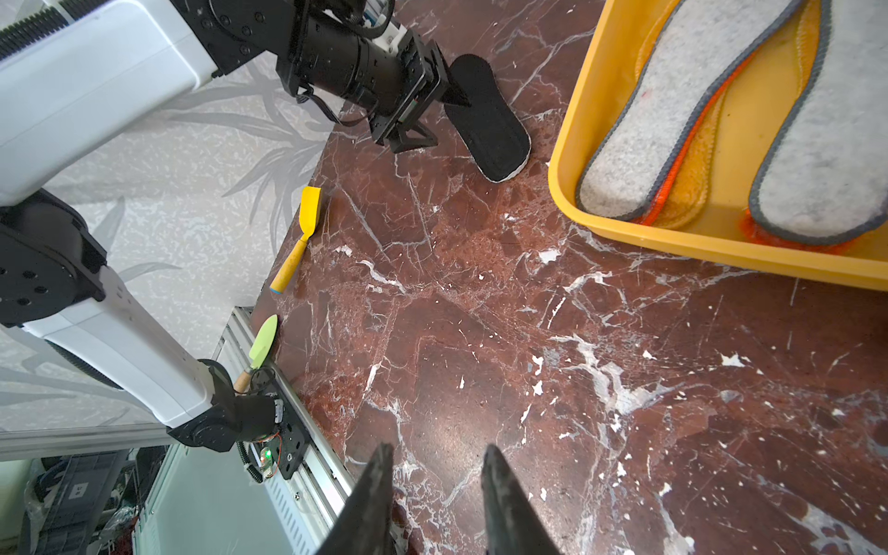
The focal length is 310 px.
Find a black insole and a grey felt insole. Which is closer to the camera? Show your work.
Black insole: pixel (495, 135), depth: about 39.0 cm
Grey felt insole: pixel (713, 31), depth: about 25.3 cm
Comparison: 25.3 < 39.0
Answer: grey felt insole
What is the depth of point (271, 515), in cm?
47.3
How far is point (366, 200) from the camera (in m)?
0.53
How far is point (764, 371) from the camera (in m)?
0.21
